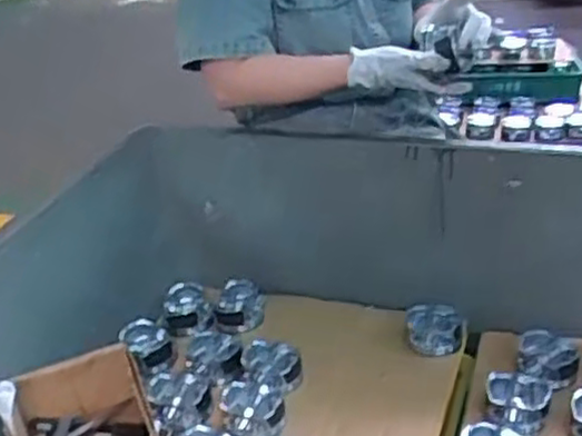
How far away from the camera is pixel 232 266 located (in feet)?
4.064

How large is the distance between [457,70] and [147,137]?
434mm

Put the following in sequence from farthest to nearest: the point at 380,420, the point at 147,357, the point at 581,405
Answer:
the point at 147,357, the point at 380,420, the point at 581,405

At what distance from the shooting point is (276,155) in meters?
1.138

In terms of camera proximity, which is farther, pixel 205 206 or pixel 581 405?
pixel 205 206

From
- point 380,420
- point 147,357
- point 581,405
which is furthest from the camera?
point 147,357

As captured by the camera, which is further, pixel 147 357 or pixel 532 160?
pixel 147 357

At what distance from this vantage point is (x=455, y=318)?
1.112 meters

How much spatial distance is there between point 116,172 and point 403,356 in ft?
1.581

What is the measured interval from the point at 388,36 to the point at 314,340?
0.459 m

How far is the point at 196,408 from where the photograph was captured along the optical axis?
105.4 cm

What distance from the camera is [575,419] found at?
91.6 cm

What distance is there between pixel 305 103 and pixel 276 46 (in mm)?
93

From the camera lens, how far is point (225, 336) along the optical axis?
1.158m

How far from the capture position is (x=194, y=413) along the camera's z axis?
105.2 centimetres

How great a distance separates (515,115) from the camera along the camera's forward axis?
2119mm

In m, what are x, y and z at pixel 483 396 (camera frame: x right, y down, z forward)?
(0.258, 0.240, 1.027)

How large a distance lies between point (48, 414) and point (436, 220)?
560mm

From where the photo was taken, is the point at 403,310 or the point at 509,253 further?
the point at 403,310

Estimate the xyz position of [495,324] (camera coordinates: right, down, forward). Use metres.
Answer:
(0.299, 0.155, 1.122)

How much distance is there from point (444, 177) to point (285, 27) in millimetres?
298

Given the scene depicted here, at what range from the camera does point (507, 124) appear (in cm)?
210.7

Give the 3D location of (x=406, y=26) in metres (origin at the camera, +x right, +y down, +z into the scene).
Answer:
(0.172, -0.285, 1.165)
